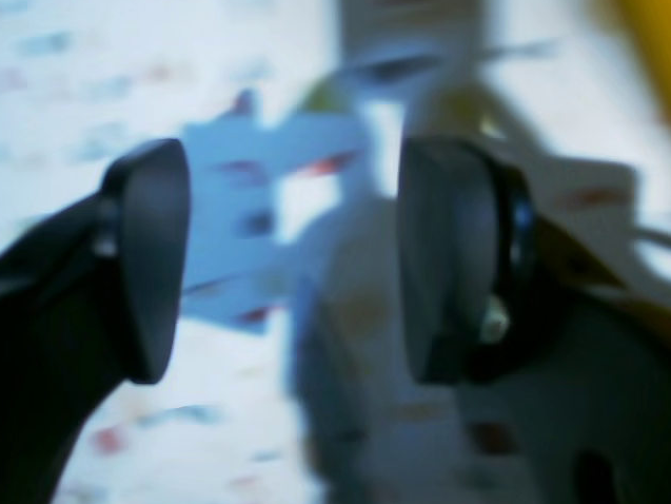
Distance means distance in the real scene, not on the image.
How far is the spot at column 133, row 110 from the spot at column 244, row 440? Somewhere around 112 mm.
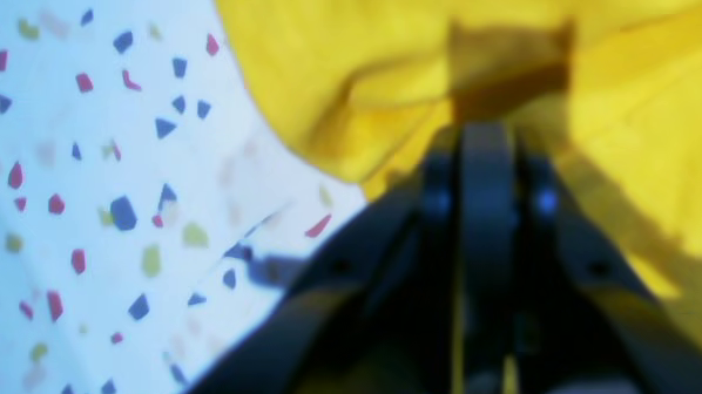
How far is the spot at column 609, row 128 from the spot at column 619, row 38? Somewhere around 26 mm.
